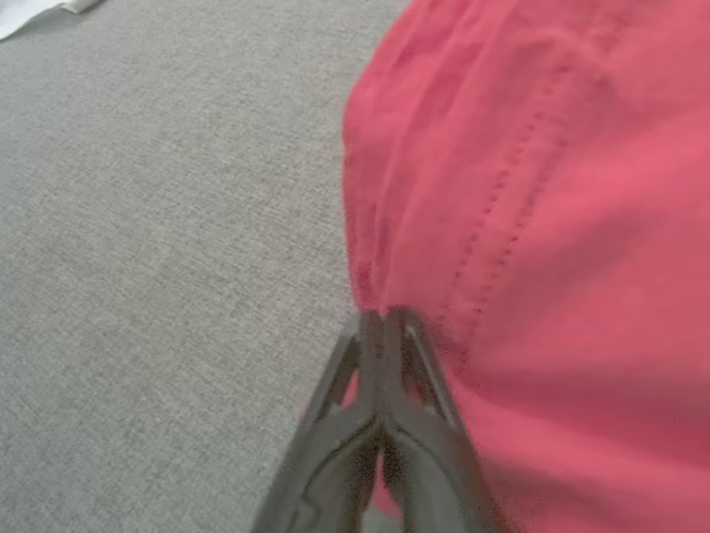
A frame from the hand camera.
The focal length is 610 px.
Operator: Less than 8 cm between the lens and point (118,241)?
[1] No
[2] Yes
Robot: [1]
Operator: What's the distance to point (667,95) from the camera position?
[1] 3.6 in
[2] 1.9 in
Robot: [1]
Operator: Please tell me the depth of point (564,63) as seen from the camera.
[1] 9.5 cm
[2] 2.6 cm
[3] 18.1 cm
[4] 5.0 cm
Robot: [1]
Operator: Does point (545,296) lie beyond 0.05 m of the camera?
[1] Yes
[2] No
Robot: [1]
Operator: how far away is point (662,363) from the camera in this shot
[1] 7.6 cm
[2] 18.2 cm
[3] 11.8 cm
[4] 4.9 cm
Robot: [1]
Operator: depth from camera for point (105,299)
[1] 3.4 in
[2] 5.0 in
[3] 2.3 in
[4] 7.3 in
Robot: [4]
